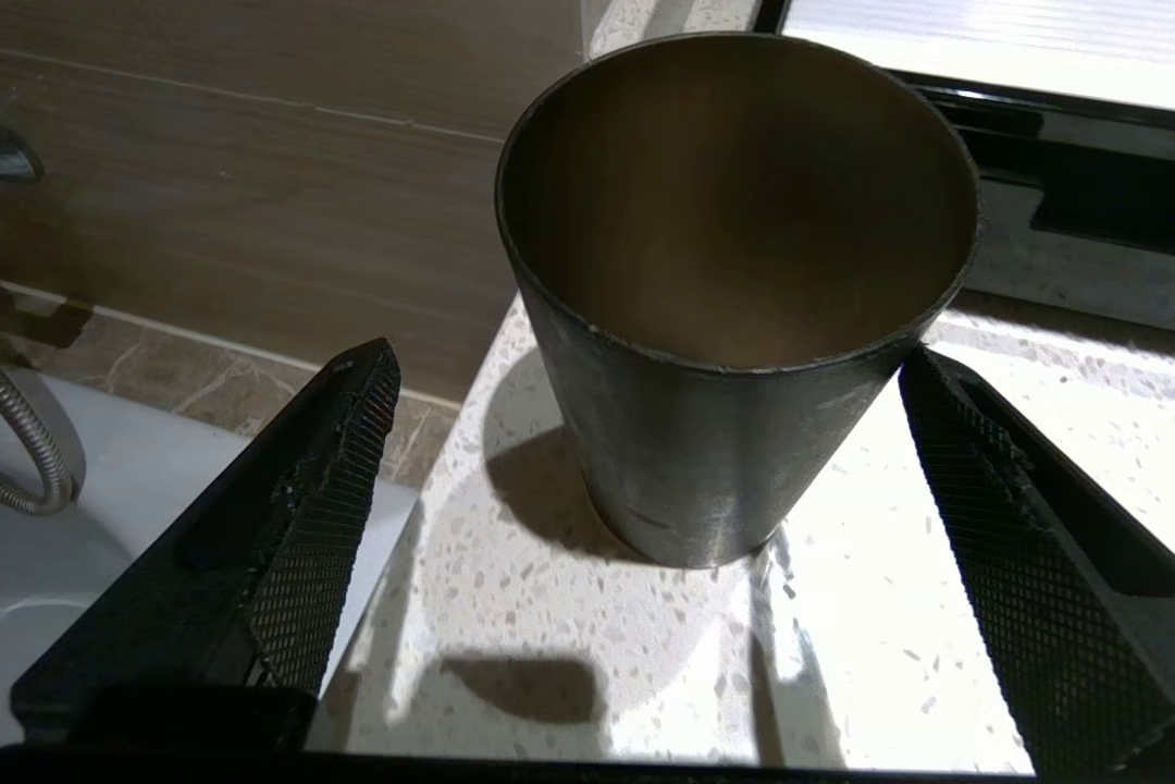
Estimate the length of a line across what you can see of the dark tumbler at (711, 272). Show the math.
Real size ~ 7.8 cm
Opposite edges: (517, 124), (874, 397)
Size in pixels = sqrt((874 - 517)**2 + (397 - 124)**2) = 449 px
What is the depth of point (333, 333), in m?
0.519
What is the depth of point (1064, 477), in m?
0.095
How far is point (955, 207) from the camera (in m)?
0.117
